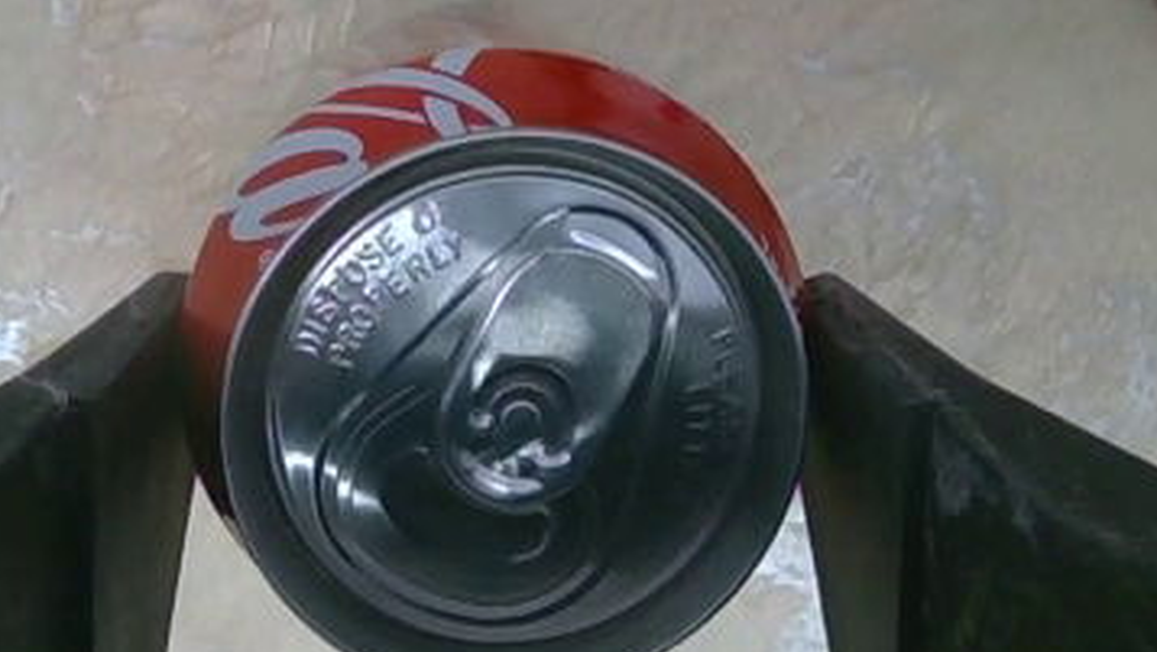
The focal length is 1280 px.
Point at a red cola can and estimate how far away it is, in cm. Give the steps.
Pixel: (487, 306)
Edge pixels: (212, 387), (800, 351)
Apparent size = √((800 − 212)² + (387 − 351)²) = 589 px
Physical size ≈ 5.5 cm
Distance = focal length × physical size / apparent size = 1280 × 5.5 / 589 = 12.0 cm
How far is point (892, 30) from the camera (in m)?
0.24
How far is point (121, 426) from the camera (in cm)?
11.0
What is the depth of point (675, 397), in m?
0.12
